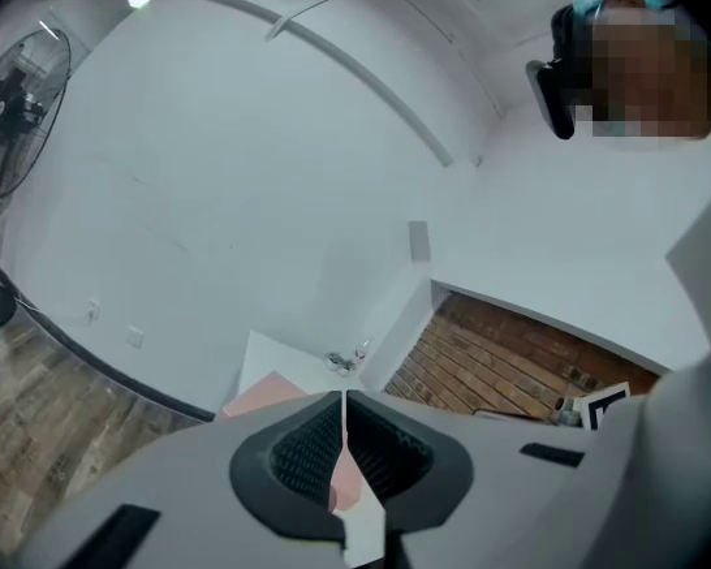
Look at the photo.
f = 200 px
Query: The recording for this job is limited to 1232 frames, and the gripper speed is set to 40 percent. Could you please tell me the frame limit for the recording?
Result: 1232 frames
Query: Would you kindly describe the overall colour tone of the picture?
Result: Cool and slightly bluish-grey.
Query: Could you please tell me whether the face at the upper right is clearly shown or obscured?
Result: The face is obscured by pixelation.
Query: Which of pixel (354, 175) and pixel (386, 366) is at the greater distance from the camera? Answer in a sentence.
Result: For pixel (354, 175) versus pixel (386, 366), the deeper object is pixel (386, 366).
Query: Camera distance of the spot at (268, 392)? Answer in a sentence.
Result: The distance from the camera to the spot at (268, 392) is 41.0 centimeters.
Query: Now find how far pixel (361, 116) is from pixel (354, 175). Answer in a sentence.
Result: The vector from pixel (354, 175) to pixel (361, 116) has a length of 33.0 centimeters.
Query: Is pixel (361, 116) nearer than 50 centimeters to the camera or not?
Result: No
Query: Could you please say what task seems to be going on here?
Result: A gripper seems to be held over or near a white surface with a pink sheet-like item, but the exact task isn't clear.
